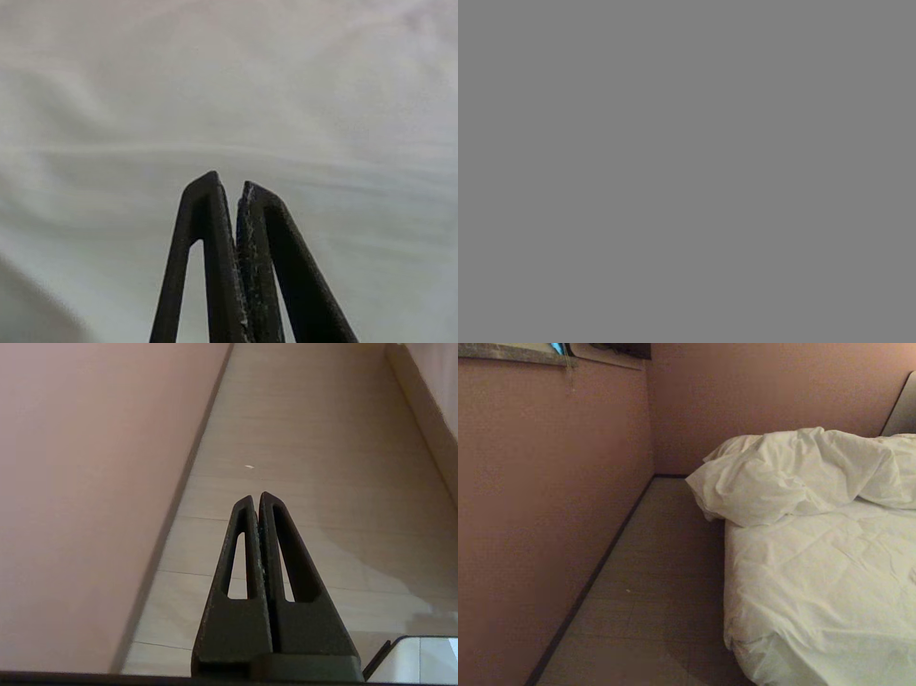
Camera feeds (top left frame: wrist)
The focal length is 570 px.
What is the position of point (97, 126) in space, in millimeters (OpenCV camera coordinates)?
(-80, -27, 350)

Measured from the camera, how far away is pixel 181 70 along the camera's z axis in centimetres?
36.7

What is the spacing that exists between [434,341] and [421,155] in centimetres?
14.3

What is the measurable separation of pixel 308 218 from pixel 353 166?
1.56 inches

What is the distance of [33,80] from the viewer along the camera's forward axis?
14.31 inches

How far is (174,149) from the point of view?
1.118ft

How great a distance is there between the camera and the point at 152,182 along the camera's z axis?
344 mm

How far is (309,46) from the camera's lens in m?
0.382

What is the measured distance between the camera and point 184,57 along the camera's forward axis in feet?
1.227

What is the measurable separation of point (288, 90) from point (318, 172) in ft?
0.183

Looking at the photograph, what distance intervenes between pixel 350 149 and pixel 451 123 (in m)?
0.061

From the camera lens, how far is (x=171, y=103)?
35.3 centimetres

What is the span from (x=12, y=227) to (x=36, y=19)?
0.500ft

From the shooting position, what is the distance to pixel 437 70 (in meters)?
0.369

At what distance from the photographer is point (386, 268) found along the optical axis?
356 millimetres

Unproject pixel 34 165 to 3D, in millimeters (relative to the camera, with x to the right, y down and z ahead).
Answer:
(-120, -4, 348)

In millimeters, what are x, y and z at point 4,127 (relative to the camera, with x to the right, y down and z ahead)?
(-138, -27, 350)

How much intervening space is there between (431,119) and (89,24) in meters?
0.231
